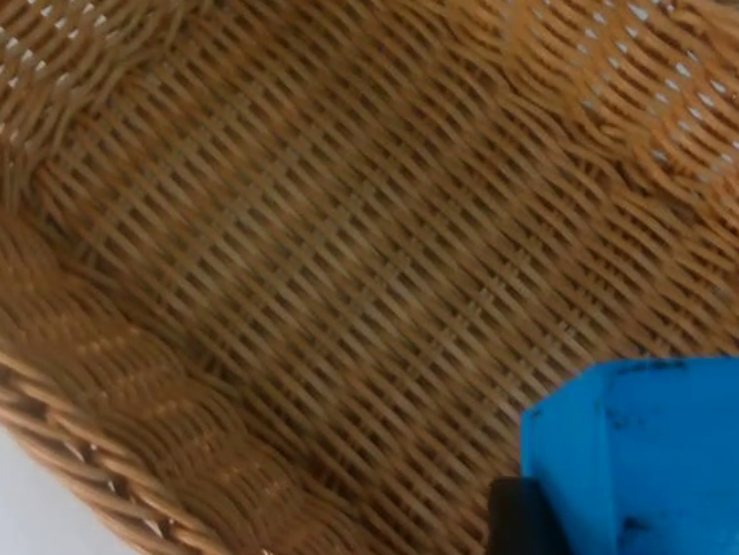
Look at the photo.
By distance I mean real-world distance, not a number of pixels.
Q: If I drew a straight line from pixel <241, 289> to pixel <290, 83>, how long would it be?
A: 2.7 inches
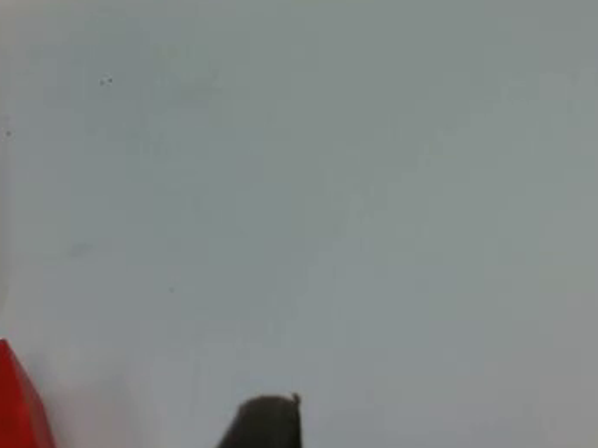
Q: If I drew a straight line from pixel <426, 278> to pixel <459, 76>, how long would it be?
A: 5.2 inches
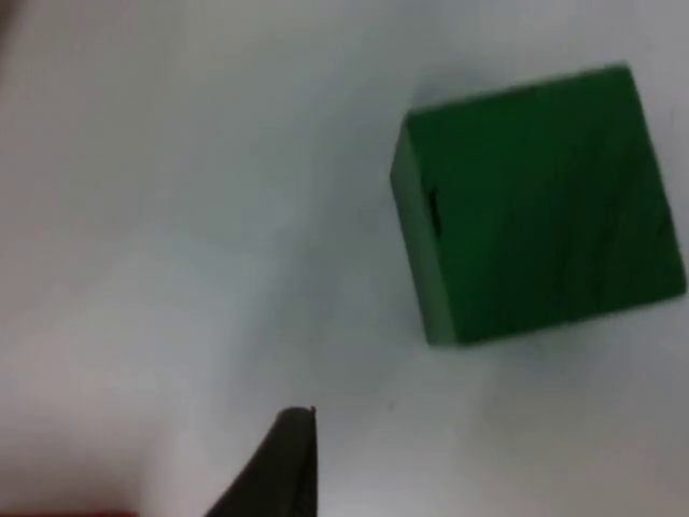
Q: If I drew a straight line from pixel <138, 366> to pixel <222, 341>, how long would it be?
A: 0.9 inches
